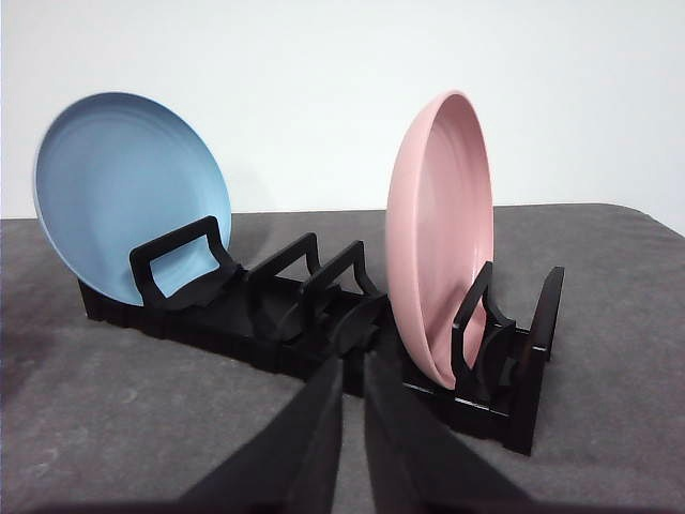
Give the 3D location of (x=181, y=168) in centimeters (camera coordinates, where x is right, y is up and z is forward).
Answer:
(-17.7, 9.1, 50.5)

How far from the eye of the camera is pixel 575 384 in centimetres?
36.2

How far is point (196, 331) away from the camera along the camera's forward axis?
0.407 metres

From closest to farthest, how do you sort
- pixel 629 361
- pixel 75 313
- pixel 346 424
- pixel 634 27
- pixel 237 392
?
1. pixel 346 424
2. pixel 237 392
3. pixel 629 361
4. pixel 75 313
5. pixel 634 27

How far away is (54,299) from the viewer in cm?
49.4

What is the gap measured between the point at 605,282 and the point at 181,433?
17.00 inches

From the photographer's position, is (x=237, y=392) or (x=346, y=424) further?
(x=237, y=392)

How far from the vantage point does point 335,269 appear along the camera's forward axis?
15.28 inches

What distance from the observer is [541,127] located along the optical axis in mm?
698

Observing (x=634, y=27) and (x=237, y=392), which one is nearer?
(x=237, y=392)

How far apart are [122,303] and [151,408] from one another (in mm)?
123

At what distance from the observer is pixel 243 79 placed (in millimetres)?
679

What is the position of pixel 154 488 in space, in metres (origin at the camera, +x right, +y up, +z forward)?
(-0.114, -0.135, 0.282)

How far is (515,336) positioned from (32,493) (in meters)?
0.342

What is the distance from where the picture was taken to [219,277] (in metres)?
0.487

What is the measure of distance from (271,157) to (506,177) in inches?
13.88

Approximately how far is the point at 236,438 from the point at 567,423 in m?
0.220

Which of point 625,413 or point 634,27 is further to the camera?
point 634,27

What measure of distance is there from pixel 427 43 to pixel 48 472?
0.627 m

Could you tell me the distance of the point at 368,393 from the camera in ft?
0.337

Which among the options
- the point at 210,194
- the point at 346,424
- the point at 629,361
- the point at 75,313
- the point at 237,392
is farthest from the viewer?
the point at 210,194

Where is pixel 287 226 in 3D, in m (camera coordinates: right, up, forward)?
(-0.091, 0.041, 0.681)

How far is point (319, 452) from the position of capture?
0.082 meters
